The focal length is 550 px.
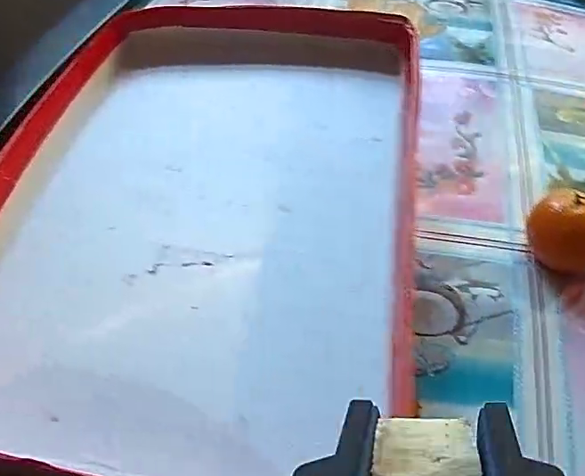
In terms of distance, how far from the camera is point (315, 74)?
1.059 ft

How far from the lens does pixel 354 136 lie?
0.917 feet

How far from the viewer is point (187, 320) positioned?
208 millimetres

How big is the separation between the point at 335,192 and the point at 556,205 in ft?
0.323

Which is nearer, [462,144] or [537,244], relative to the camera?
[537,244]

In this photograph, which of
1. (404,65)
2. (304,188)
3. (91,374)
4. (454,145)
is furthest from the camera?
(404,65)

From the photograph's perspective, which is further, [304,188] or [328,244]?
[304,188]

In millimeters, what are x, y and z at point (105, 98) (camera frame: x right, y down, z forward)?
(-119, -85, 321)

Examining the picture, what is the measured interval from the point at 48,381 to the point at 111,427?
35 mm

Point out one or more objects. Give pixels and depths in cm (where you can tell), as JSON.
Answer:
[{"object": "pale banana chunk", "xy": [428, 471], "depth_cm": 9.1}, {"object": "red-rimmed white tray", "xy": [401, 172]}]

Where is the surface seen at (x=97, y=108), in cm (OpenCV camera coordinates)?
(-12.2, -7.8, 31.4)

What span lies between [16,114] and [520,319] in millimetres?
319

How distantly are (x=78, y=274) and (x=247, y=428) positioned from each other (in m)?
0.104

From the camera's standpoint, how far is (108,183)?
10.49 inches

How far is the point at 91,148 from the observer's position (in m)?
0.288

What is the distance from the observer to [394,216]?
237mm

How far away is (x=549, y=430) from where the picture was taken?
0.168 metres

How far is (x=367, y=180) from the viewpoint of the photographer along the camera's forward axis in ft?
0.840
